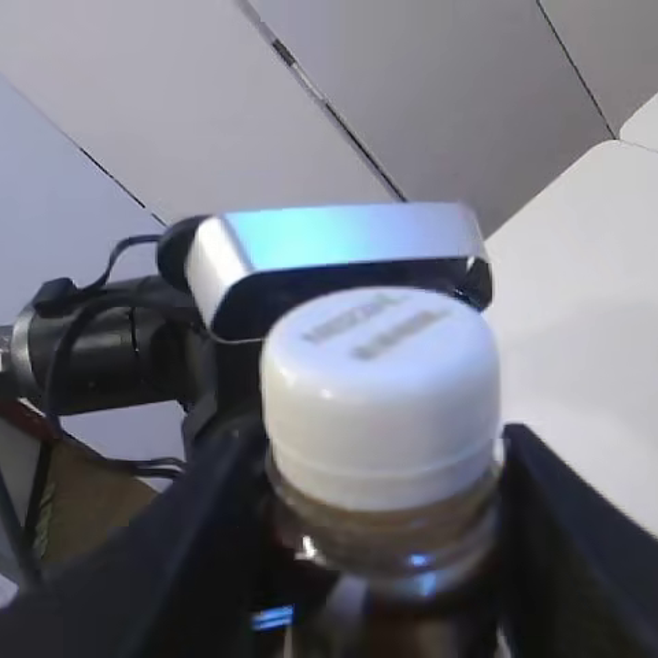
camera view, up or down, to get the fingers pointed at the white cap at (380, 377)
up
